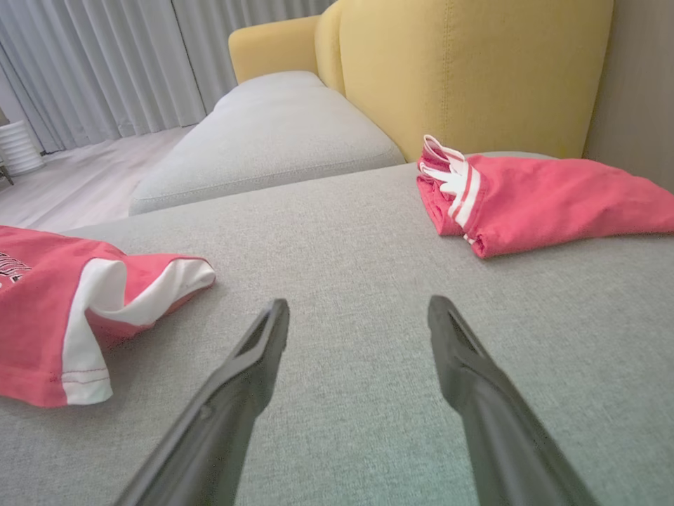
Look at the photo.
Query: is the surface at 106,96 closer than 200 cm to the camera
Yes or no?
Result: no
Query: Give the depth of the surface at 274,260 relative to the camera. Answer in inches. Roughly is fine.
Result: 11 in
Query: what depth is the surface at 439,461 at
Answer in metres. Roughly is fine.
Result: 0.15 m
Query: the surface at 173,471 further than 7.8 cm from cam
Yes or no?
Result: no
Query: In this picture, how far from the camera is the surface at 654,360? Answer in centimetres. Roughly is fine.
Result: 17 cm
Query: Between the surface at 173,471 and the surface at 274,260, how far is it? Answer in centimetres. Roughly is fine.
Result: 23 cm
